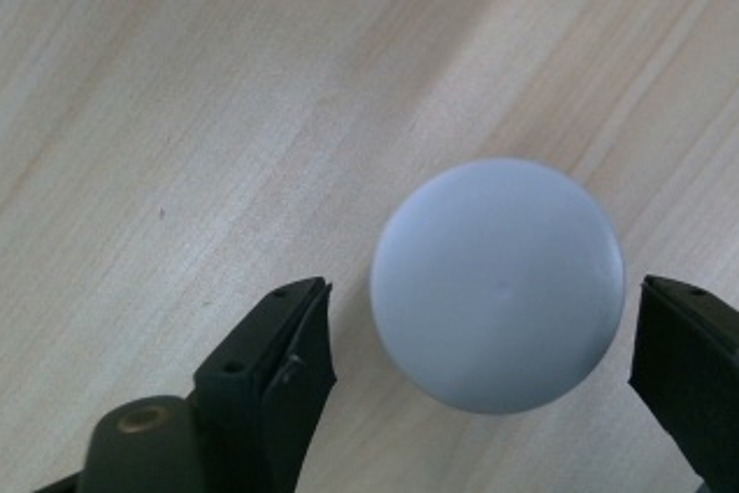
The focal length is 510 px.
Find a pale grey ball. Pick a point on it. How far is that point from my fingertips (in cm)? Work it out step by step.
Where the fingertips would meet: pixel (477, 312), depth ≈ 11.4 cm
Pale grey ball: pixel (498, 284), depth ≈ 8.2 cm
Ahead = object depth − fingertip depth = 8.2 − 11.4 = -3.2 cm
Right of the fingertips ≈ 0.1 cm
Down from the fingertips ≈ -0.7 cm
Distance = √(ahead² + right² + down²) = √((-3.2)² + 0.1² + (-0.7)²) = 3.3 cm
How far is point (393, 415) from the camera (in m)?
0.137
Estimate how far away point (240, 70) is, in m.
0.123
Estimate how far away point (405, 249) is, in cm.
8.1
